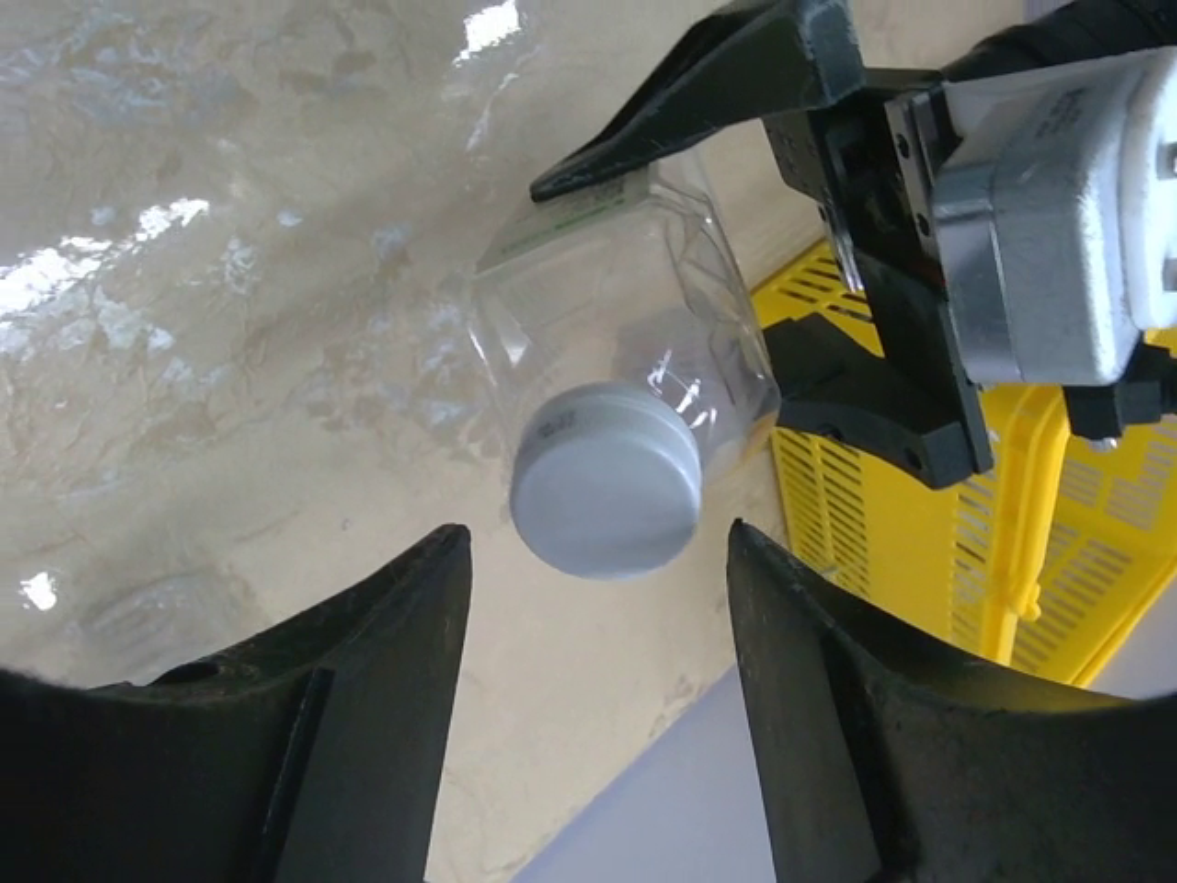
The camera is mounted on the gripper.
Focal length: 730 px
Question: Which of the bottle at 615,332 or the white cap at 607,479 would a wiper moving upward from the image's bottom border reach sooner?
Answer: the white cap

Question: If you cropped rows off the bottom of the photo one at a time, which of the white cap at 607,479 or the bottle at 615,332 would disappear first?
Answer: the white cap

